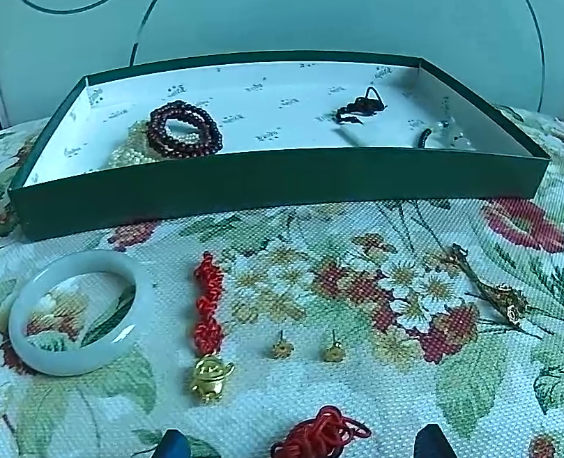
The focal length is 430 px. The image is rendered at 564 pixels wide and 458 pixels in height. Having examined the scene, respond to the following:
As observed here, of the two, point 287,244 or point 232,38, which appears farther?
point 232,38

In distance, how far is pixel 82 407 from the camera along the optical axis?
0.459 feet

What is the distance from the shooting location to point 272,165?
22.2 centimetres

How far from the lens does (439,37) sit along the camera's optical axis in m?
0.429

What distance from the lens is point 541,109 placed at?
494 mm

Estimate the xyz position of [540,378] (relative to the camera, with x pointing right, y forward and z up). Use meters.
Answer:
(0.113, 0.153, -0.060)

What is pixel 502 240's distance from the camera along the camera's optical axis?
229 mm

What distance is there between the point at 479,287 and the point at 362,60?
28.7 cm

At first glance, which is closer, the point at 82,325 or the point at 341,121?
the point at 82,325

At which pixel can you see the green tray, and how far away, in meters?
(285,184), 0.232 meters

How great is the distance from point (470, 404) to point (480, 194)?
0.158 meters

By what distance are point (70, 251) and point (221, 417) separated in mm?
132

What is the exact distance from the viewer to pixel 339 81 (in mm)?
409

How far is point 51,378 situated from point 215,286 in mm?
81

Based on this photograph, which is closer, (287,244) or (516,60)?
(287,244)

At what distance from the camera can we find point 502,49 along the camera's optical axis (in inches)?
17.27

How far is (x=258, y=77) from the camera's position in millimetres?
395

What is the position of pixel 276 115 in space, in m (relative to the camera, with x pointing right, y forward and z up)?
(-0.005, 0.344, 0.094)
